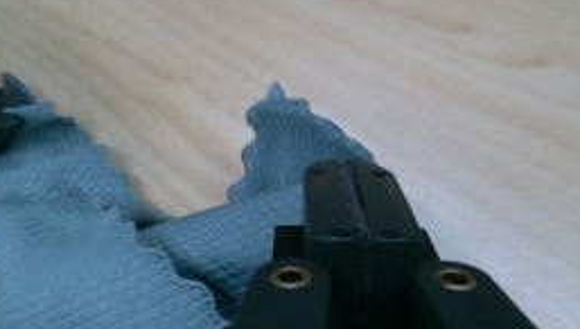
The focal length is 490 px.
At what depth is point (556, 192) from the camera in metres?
0.16

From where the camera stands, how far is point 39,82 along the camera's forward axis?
0.22 meters

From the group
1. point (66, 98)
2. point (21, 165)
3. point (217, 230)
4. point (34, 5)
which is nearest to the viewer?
point (217, 230)

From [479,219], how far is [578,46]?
0.297 feet

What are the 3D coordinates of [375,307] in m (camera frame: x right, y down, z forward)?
(0.014, 0.023, 0.078)

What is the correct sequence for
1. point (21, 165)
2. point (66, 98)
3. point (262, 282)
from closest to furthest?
point (262, 282) < point (21, 165) < point (66, 98)

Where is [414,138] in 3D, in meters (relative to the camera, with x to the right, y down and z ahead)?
(0.046, -0.009, 0.179)

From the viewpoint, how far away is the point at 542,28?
200 millimetres

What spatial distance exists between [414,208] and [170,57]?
12.6 cm

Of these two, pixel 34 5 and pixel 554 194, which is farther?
pixel 34 5

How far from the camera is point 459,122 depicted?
0.592ft

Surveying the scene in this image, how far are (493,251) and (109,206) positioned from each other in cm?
12.7

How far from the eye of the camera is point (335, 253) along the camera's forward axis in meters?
0.08

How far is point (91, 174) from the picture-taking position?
178mm

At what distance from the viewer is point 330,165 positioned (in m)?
0.11

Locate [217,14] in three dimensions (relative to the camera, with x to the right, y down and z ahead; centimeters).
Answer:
(-3.3, -7.0, 23.2)

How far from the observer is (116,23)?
9.37 inches

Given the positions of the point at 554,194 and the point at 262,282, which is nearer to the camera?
the point at 262,282

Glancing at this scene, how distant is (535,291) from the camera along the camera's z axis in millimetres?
144

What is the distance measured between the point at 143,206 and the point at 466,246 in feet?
0.36

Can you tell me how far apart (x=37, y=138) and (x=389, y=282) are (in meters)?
0.16

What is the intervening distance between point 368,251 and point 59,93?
18.5 cm

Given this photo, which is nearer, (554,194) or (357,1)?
(554,194)
